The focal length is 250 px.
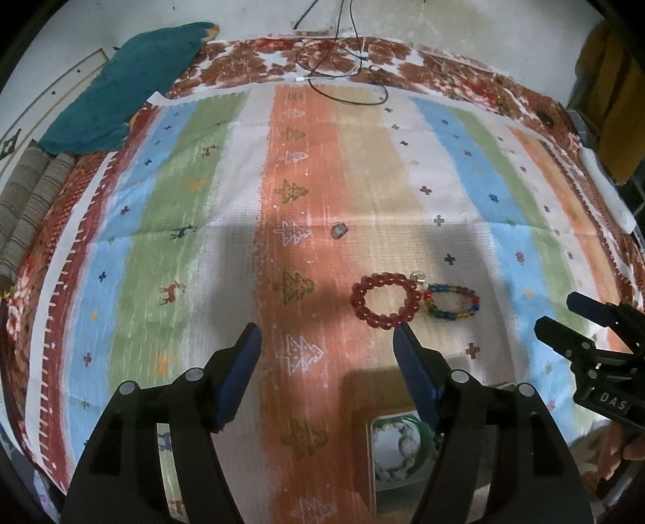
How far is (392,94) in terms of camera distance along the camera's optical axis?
47.3 centimetres

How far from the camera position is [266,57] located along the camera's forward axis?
1.673ft

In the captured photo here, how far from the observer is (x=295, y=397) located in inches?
7.77

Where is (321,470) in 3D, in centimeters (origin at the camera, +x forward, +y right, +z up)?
(16.7, -0.5, -18.3)

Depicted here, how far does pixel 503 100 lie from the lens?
559mm

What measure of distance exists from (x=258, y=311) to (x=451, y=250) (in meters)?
0.240

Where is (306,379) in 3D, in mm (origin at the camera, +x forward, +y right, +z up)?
(207, -18, -102)

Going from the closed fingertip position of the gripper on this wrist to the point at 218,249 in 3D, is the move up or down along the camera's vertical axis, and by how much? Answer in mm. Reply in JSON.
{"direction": "up", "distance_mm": 54}

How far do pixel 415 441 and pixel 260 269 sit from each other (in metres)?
0.238

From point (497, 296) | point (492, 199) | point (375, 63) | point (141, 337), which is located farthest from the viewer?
point (375, 63)

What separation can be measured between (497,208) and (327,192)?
281mm

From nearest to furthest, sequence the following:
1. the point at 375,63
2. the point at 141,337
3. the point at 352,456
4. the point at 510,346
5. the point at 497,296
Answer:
the point at 352,456
the point at 141,337
the point at 510,346
the point at 497,296
the point at 375,63

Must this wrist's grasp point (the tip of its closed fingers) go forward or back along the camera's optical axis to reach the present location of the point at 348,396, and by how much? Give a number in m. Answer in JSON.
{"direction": "forward", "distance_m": 0.075}

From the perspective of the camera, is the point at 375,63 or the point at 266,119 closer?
the point at 266,119

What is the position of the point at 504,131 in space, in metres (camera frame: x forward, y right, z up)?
(0.487, 0.500, 0.380)

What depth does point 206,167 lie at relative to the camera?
0.322 m

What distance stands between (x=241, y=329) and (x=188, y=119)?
450mm

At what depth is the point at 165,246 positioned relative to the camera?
0.851ft

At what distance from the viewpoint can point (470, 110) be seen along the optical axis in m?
0.507

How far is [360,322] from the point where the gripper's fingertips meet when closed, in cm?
11.6

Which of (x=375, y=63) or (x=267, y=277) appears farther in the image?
(x=375, y=63)

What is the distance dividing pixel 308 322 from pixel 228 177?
22.9 cm

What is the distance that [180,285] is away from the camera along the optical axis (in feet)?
0.783

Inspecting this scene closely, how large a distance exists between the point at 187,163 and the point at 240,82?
1.054ft

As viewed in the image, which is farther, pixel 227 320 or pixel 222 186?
pixel 222 186

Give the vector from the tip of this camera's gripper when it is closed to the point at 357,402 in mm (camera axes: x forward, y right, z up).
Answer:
(73, 29, -91)

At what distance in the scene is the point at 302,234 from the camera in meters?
0.280
